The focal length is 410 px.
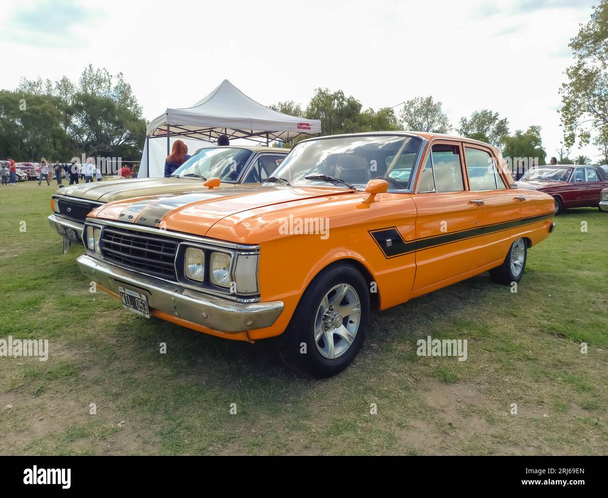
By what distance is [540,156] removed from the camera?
214 feet

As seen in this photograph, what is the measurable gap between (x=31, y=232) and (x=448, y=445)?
828 cm

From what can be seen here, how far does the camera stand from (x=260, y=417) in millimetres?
2393

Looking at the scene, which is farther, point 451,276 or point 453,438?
point 451,276

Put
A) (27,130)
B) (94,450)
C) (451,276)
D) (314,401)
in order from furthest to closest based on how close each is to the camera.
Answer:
(27,130) → (451,276) → (314,401) → (94,450)

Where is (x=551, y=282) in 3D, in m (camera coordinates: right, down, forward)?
(3.16, 0.42, 5.29)

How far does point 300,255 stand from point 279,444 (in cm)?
104

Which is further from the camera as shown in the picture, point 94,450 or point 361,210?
point 361,210

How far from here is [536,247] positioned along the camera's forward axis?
758cm

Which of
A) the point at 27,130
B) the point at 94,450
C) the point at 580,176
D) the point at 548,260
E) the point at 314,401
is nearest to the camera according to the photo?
the point at 94,450

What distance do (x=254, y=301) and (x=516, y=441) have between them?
1.61 meters

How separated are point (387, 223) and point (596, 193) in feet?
41.1

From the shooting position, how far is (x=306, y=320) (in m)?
2.53

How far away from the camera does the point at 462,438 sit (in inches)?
89.2

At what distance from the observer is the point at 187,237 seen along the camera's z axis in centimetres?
245

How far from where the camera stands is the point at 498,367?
120 inches

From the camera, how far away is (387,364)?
3061 mm

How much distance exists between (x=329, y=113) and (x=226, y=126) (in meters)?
38.1

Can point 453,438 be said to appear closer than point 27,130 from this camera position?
Yes

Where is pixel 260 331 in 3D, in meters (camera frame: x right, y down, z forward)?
(-0.25, 0.47, 2.36)

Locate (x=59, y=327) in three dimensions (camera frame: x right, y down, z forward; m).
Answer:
(-2.12, 0.68, 3.59)

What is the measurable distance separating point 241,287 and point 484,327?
256 cm
